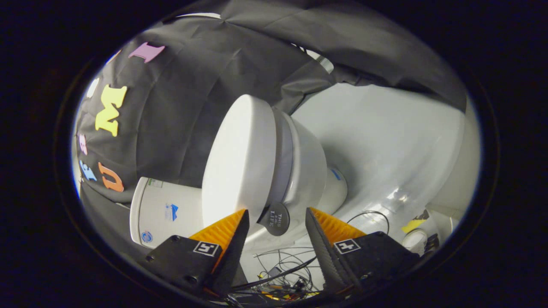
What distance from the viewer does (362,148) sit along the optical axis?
460 mm

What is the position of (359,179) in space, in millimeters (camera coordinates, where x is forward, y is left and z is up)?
(425, -291, -94)

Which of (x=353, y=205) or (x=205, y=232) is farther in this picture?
(x=353, y=205)

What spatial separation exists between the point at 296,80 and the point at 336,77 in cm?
27.2

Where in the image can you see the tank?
(165, 211)

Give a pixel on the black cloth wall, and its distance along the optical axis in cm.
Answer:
(180, 111), 67.3 cm

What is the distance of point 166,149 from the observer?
2.440 feet

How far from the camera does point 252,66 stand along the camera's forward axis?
0.661m

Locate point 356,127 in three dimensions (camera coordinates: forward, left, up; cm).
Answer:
(51.5, -34.2, 14.4)

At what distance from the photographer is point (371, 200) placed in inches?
13.87

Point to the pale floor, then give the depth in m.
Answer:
[385, 141], 0.386 m

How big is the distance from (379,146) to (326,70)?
26.91 inches

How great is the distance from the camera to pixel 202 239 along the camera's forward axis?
7.4 cm

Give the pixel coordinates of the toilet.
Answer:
(306, 162)

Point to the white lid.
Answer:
[239,162]

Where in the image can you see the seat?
(283, 158)

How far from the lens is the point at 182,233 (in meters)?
0.297

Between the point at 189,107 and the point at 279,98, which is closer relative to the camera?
the point at 189,107

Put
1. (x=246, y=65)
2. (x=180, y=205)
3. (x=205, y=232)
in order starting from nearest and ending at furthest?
(x=205, y=232) < (x=180, y=205) < (x=246, y=65)

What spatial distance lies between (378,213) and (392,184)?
4.46 inches

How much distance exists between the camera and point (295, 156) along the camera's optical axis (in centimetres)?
19.3

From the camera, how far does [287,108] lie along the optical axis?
0.940m

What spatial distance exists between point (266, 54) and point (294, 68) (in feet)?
0.716
